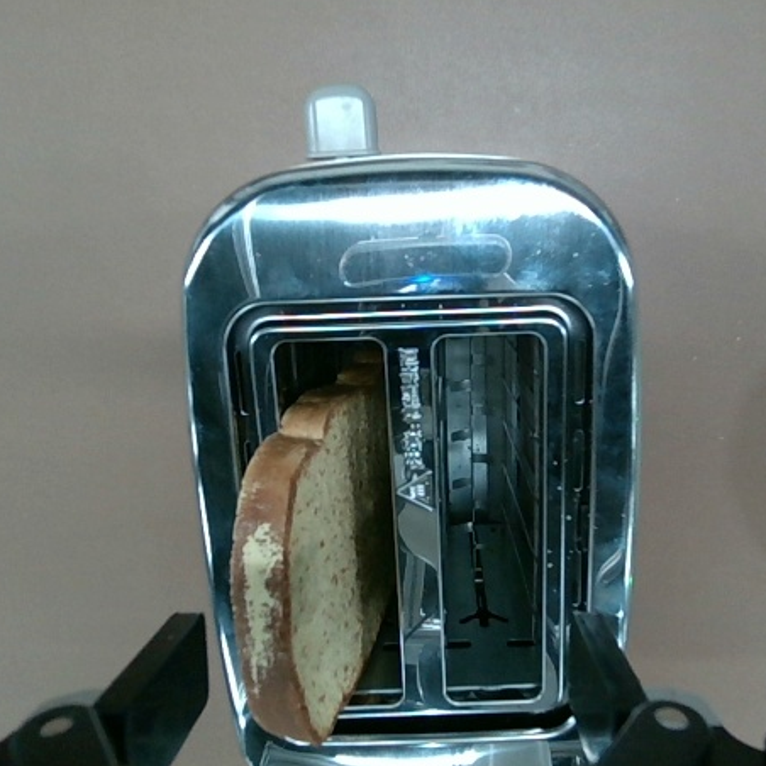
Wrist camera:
**Sweeping the toaster located at (477,271) closer to the slice located at (314,553): fingers go on which side of the toaster located at (477,271), right or left, in the camera view?**
Right

**When the toaster located at (477,271) and the slice located at (314,553) are slid together sideways, which edge of the toaster located at (477,271) makes contact, right or left?**
Left

